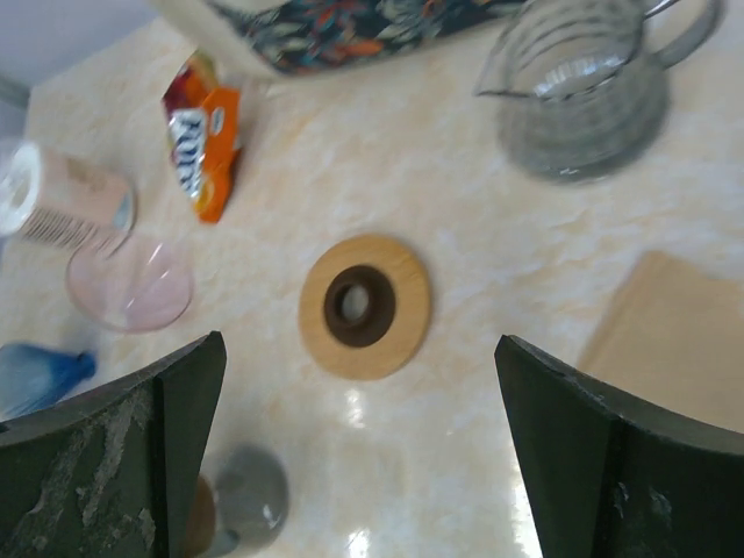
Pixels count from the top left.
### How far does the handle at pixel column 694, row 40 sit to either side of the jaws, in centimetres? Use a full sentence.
Lining my fingers up with the handle at pixel column 694, row 40 takes a sideways move of 20.0 centimetres right.

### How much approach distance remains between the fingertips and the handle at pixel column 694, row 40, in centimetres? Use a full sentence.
The remaining forward travel before the fingers are even with the handle at pixel column 694, row 40 is 20.8 centimetres.

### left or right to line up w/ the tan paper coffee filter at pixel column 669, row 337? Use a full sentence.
Relative to my fingers, the tan paper coffee filter at pixel column 669, row 337 is on my right.

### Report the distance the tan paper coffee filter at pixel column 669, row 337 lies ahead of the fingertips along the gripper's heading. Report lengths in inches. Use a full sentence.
Along the tool axis, the tan paper coffee filter at pixel column 669, row 337 sits beyond the tool tip by 2.8 inches.

